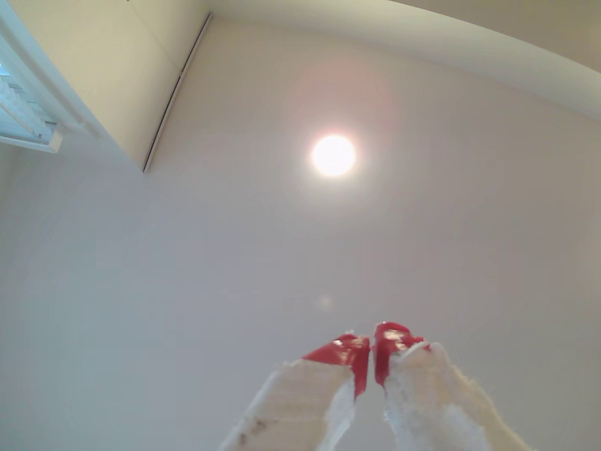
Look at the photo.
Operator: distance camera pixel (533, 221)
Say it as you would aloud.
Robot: four hundred seventy millimetres
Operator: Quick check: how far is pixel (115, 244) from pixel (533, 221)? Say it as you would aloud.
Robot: four hundred twenty-four millimetres
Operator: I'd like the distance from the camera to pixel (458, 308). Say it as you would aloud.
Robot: four hundred sixty-five millimetres
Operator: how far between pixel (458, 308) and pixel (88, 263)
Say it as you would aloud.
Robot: three hundred seventy-seven millimetres
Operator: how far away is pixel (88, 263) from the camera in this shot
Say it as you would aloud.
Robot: five hundred millimetres
